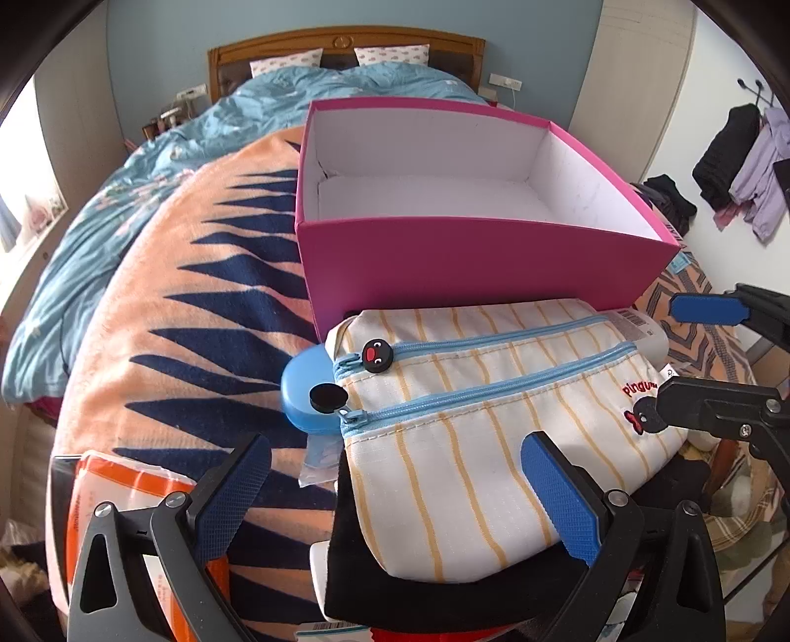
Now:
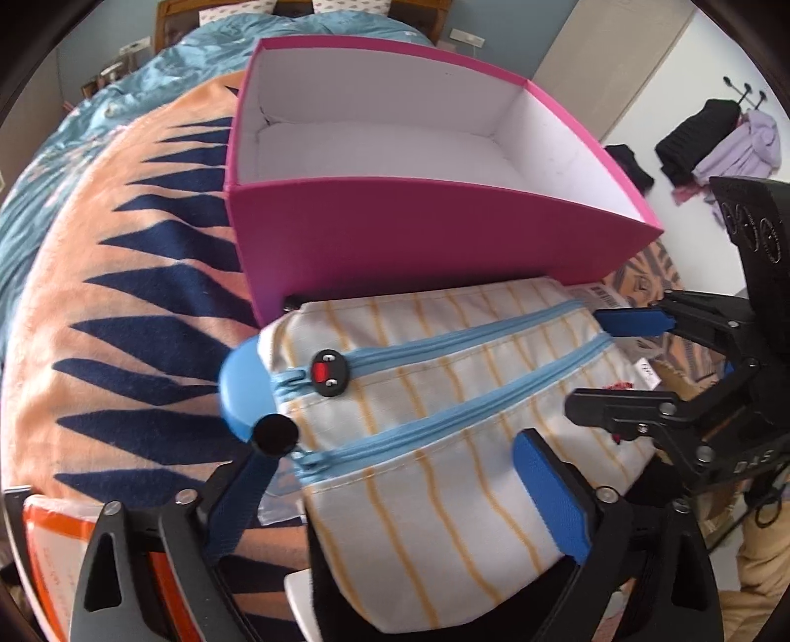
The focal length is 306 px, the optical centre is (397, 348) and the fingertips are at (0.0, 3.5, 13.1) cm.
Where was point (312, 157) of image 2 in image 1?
[367, 203]
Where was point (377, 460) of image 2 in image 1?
[407, 418]
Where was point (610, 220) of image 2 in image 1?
[629, 242]
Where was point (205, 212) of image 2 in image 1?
[274, 250]
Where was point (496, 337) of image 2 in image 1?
[522, 338]
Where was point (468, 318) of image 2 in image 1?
[497, 326]
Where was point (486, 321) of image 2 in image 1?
[513, 329]
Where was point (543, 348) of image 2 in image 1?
[567, 350]
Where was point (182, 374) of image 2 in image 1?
[249, 375]
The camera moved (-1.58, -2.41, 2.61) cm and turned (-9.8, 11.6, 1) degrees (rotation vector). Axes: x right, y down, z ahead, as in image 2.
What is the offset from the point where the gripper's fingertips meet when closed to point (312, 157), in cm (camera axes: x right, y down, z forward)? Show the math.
Same point in image 1: (367, 203)
Lens distortion: too large to triangulate
Depth ≈ 20.2 cm
Right of the camera ≈ -6.7 cm
Down from the camera ≈ -15.2 cm
From the fingertips = (right, down, depth) - fingertips = (-6.7, -15.2, 20.2) - (0.0, 3.5, 13.1) = (-6.7, -18.7, 7.1) cm
If I closed now, would that point be between the fingertips? no
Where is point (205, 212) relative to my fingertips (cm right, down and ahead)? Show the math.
Same point in image 1: (274, 250)
Lens distortion: too large to triangulate
Depth ≈ 17.5 cm
Right of the camera ≈ -14.1 cm
Down from the camera ≈ -10.0 cm
From the fingertips = (right, down, depth) - fingertips = (-14.1, -10.0, 17.5) - (0.0, 3.5, 13.1) = (-14.1, -13.5, 4.4) cm
If I closed now, would that point be between the fingertips? no
